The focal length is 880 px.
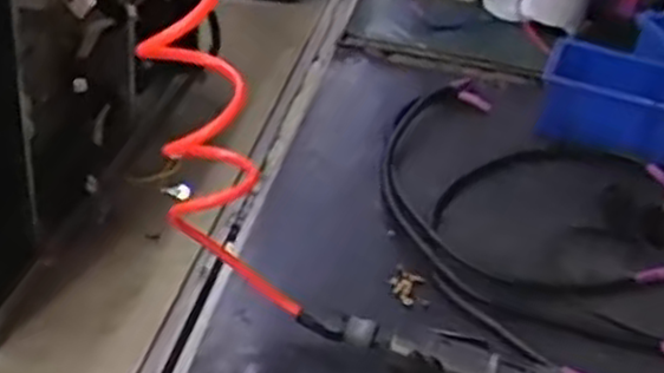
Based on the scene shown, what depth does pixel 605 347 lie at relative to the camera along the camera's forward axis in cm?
72.7

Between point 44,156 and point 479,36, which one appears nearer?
point 44,156

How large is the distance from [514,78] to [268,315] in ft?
1.686

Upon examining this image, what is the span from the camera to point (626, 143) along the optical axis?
94.4 cm

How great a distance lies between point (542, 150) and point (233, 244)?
350 mm

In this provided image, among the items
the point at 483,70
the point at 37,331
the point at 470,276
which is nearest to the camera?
the point at 37,331

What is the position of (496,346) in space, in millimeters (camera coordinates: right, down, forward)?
(135, 131, 717)

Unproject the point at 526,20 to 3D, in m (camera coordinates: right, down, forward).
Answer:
(0.254, -0.217, 1.148)

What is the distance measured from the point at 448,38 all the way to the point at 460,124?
0.221m

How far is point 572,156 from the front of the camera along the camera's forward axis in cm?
94.1

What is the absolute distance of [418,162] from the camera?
0.889m

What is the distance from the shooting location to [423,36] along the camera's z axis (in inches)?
44.92

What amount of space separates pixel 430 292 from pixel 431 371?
0.113 m

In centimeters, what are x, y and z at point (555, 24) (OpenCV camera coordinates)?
(29.3, -21.3, 114.8)

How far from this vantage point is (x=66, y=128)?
810mm

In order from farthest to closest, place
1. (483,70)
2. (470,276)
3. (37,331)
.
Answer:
(483,70)
(470,276)
(37,331)

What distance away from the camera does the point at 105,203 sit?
2.660ft

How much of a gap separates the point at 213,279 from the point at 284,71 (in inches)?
15.36

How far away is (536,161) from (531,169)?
1.8 cm

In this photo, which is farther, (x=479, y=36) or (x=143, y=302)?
(x=479, y=36)

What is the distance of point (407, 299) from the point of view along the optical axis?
0.760 metres

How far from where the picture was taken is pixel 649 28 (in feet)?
3.444

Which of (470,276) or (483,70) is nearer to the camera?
(470,276)
